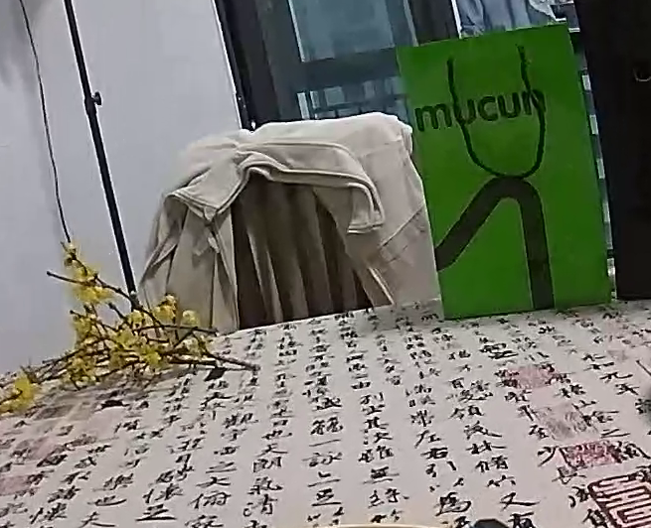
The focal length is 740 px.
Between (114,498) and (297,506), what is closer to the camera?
(297,506)

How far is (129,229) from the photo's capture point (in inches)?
79.53

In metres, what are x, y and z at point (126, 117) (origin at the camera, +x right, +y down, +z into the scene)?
(-0.555, -0.426, 2.033)

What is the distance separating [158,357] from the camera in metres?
0.68

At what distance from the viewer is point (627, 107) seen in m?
0.66

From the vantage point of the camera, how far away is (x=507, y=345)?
2.075ft

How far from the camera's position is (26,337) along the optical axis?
1.79m

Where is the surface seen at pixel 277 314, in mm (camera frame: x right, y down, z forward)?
(-97, 102, 1502)

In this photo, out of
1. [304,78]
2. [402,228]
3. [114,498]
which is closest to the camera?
[114,498]

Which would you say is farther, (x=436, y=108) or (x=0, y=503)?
(x=436, y=108)

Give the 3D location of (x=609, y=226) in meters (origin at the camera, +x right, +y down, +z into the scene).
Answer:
(0.287, -0.042, 0.707)

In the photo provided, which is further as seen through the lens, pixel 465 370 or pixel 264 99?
pixel 264 99

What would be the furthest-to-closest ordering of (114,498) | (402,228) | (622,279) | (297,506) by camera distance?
(402,228) > (622,279) > (114,498) > (297,506)

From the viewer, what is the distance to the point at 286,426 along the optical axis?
532mm

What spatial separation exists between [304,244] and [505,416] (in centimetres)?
103.3

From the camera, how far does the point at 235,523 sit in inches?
15.34

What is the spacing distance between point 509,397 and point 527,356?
0.305 ft

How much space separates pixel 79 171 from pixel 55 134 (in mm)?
124

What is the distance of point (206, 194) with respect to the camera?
1429mm

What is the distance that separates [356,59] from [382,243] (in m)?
1.06

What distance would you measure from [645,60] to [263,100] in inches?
66.34

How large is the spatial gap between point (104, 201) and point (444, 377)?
1592mm

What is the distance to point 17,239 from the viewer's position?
72.62 inches
